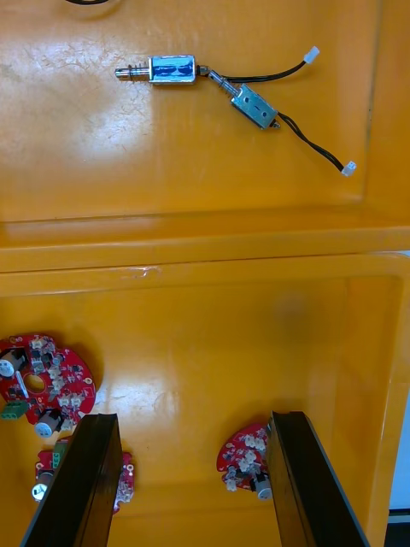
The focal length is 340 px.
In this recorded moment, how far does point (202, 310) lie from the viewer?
10.85 inches

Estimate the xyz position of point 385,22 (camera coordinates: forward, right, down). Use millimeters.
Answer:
(218, 124, -159)

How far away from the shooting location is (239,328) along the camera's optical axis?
0.925 ft

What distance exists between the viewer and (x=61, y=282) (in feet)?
0.645

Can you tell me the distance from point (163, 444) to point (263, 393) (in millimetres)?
107

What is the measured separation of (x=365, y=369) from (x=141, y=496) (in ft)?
0.825

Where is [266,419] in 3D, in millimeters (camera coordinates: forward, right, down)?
(311, 64, 143)

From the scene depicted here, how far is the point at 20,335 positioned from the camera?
0.892 feet

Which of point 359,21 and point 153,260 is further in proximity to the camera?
point 359,21

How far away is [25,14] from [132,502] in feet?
1.377

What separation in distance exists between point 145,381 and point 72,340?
0.072 metres

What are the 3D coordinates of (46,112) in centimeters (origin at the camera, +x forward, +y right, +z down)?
(22.8, -10.3, -10.5)

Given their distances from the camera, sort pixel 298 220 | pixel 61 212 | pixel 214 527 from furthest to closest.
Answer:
pixel 214 527 → pixel 61 212 → pixel 298 220

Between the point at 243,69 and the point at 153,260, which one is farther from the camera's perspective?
the point at 243,69

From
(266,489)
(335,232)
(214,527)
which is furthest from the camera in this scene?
(214,527)

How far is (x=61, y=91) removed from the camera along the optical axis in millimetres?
225

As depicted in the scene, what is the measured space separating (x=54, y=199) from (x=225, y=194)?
0.413 ft

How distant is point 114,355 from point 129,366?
0.016m

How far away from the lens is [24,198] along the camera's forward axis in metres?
0.245

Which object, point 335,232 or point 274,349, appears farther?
point 274,349

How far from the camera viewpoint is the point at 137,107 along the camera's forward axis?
0.754 ft

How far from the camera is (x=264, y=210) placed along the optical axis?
254mm

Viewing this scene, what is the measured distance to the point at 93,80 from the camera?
8.80 inches
